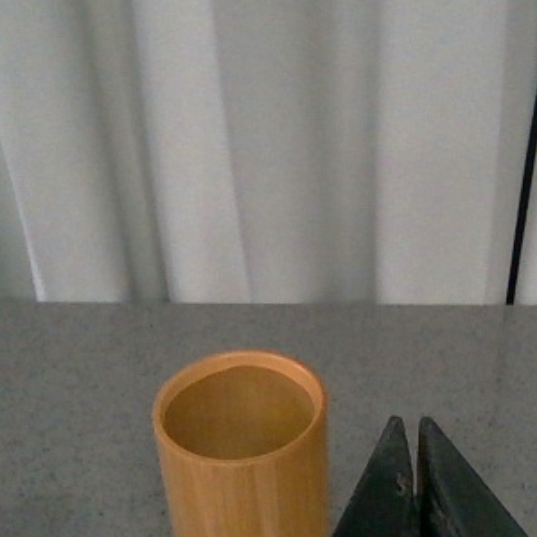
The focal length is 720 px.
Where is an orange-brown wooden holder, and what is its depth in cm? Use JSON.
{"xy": [243, 415], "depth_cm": 37.5}
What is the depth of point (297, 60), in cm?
55.5
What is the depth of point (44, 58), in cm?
53.9
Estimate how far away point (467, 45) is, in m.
0.53
